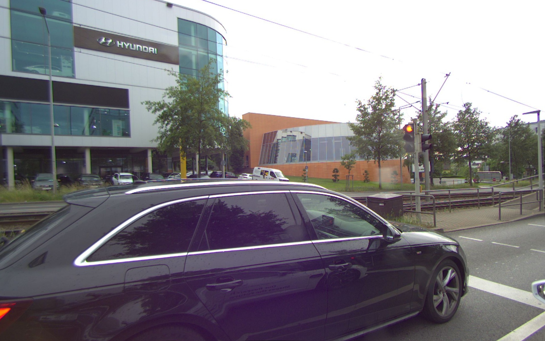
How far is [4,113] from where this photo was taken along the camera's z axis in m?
64.1

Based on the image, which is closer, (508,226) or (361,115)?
(508,226)

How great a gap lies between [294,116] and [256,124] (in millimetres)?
11910

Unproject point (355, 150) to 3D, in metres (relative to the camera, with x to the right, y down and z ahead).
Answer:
(10.62, -2.76, 36.75)

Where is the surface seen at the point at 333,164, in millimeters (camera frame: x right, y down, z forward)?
(11279, -1467, 53014)

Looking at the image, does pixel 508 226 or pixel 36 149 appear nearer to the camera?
pixel 508 226

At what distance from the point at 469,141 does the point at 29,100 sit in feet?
194

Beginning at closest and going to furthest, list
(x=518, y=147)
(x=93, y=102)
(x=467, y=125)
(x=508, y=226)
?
1. (x=508, y=226)
2. (x=93, y=102)
3. (x=467, y=125)
4. (x=518, y=147)

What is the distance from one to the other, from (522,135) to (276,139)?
169ft

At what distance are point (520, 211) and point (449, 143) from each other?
1381 inches

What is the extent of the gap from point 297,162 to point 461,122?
1165 inches

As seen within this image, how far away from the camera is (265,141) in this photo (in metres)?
63.6

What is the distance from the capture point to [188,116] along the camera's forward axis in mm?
23741

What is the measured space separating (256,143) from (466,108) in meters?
40.9

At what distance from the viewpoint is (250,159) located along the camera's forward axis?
63.2 metres

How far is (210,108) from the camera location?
2319 centimetres

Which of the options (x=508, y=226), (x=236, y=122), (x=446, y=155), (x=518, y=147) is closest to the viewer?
(x=508, y=226)

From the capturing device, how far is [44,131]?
27086mm

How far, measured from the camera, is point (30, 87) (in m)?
26.4

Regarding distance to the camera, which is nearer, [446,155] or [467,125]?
[467,125]

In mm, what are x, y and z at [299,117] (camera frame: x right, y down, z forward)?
(6533, -13669, 72356)

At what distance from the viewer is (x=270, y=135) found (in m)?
66.4

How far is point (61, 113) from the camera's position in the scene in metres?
27.8
